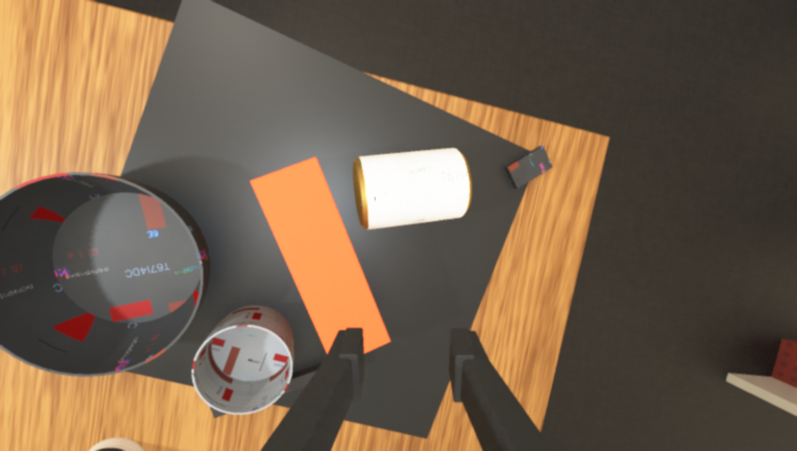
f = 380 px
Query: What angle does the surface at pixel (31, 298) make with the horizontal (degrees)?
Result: 73
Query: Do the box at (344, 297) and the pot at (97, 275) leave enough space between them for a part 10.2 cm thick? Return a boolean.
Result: False
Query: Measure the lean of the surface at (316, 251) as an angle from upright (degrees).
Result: 90
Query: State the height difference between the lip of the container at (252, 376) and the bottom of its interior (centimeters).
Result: 5.5
